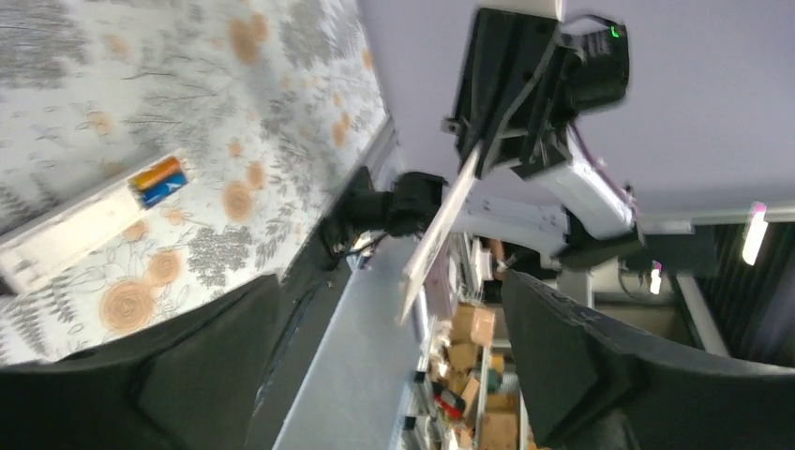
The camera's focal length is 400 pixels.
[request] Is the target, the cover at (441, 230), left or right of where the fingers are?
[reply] right
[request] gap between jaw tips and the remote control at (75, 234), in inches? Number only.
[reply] 8.4
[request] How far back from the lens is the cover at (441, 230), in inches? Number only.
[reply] 8.1
